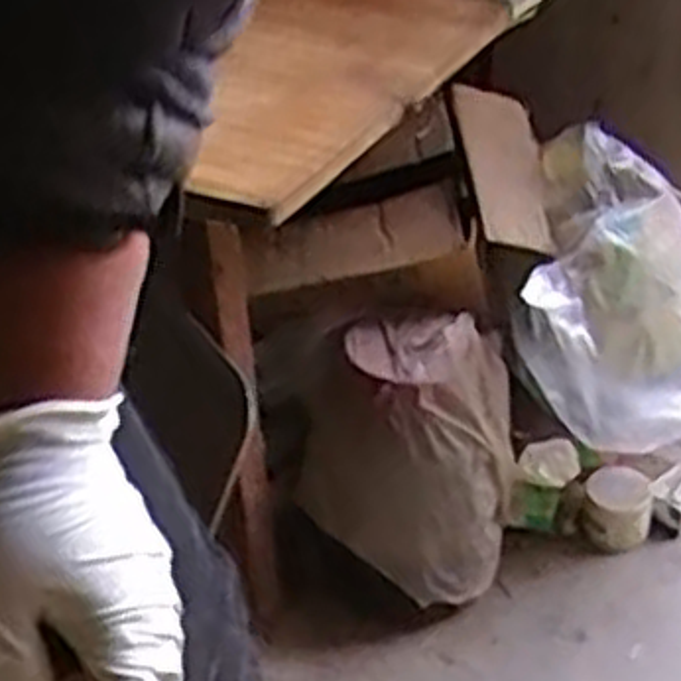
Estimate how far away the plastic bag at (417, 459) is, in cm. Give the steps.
Opposite edges: (417, 316), (419, 606)
Actual size ~ 27.1 cm
Size in pixels = sqrt((419 - 417)**2 + (606 - 316)**2) = 290 px
Focal length ~ 1290 px
Depth = focal length * actual size / size in pixels = 1290 * 27.1 / 290 = 120.5 cm
